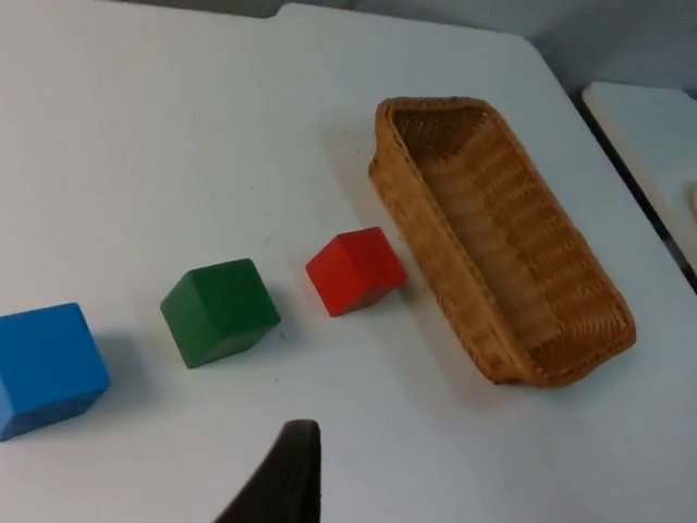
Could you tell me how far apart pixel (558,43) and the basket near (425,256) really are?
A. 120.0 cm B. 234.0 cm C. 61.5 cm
C.
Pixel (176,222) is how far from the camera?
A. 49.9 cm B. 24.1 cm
A.
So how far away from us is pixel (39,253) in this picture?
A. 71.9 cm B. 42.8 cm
B.
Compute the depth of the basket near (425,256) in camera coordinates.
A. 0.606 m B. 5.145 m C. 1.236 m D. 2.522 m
A.
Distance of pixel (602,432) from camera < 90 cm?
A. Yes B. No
A.
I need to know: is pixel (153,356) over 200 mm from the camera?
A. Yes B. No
A.
